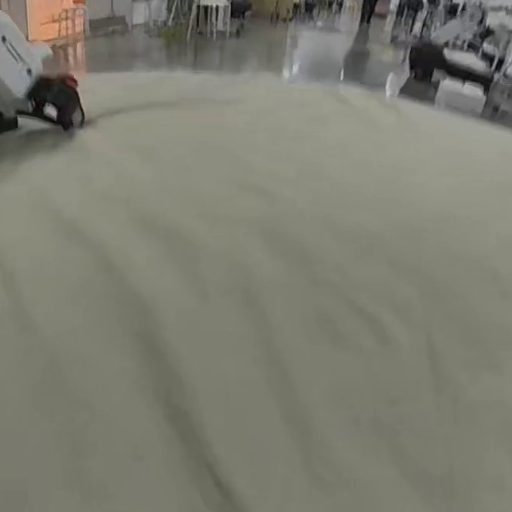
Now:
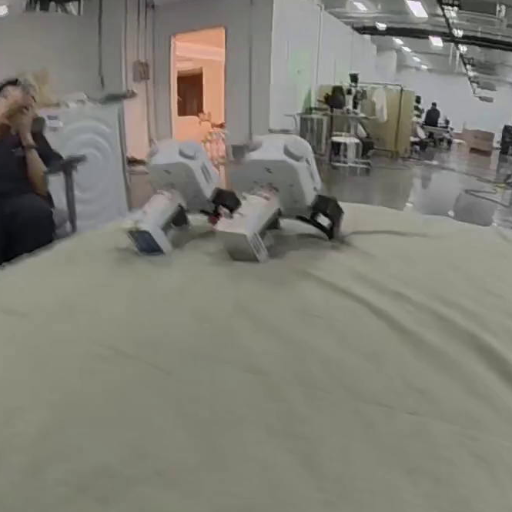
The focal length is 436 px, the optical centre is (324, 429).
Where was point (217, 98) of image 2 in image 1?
out of view
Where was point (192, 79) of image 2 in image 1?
out of view
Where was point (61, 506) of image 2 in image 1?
out of view
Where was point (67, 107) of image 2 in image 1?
out of view
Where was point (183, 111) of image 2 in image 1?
out of view
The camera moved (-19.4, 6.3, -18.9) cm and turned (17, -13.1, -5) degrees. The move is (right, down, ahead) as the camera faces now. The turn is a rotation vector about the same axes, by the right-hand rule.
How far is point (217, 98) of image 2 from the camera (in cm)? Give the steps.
In image 1: out of view, so can't triangulate
Estimated depth ≈ 539.1 cm
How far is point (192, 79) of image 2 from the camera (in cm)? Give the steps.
In image 1: out of view, so can't triangulate
Estimated depth ≈ 524.7 cm
